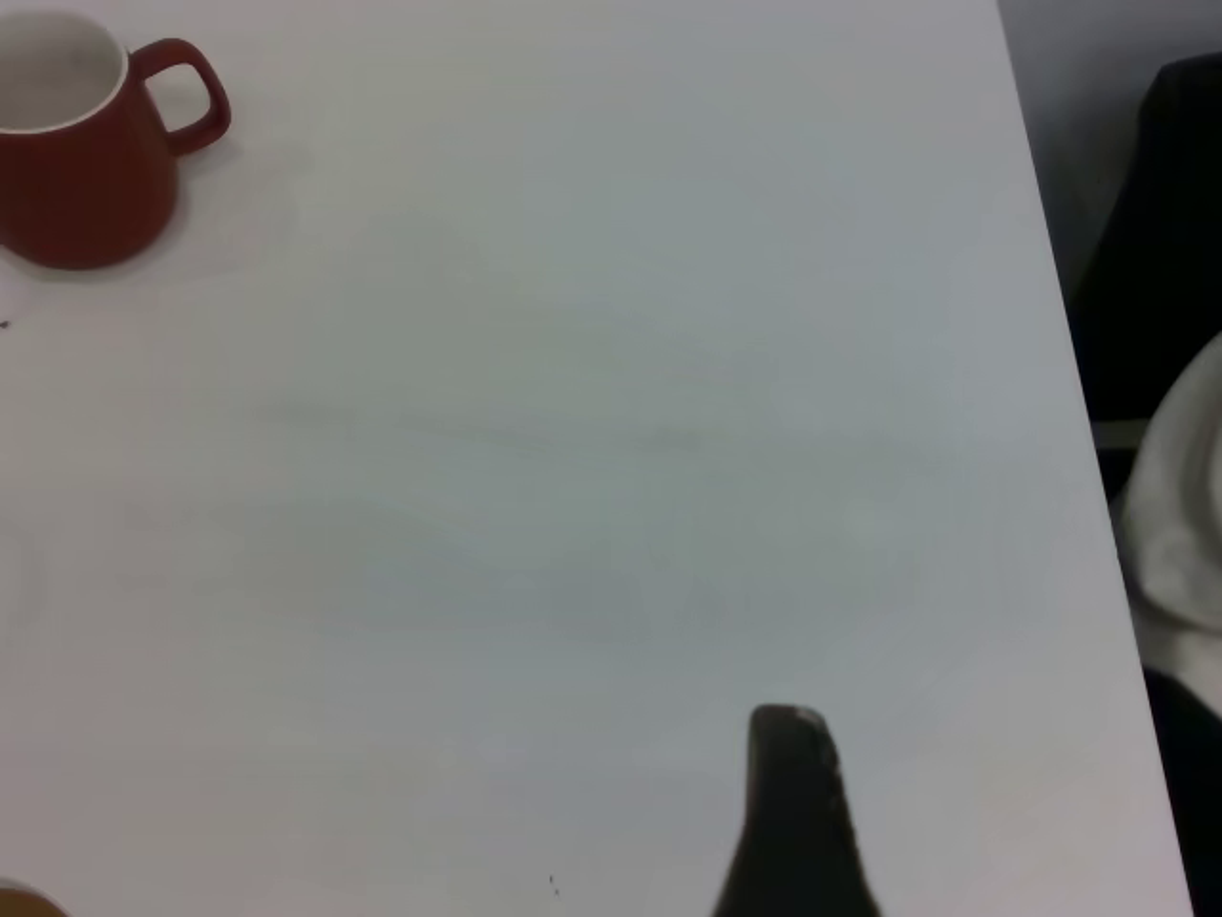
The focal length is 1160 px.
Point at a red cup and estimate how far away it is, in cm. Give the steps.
Location: (86, 144)
Edges: (115, 39), (115, 260)
Apparent size = 260 - 39 = 221 px
Actual size ≈ 10.0 cm
Distance = focal length × actual size / apparent size = 1160 × 10.0 / 221 = 52.5 cm
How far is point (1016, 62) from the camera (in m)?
0.797
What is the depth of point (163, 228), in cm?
57.4
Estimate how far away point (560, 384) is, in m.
0.554
